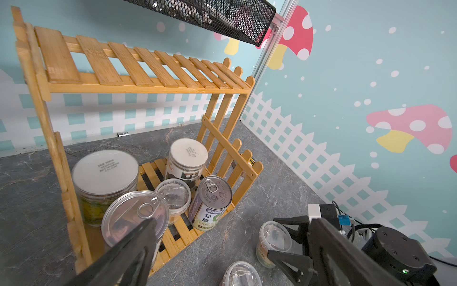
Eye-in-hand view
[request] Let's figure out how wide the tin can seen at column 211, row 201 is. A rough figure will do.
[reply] 63 millimeters
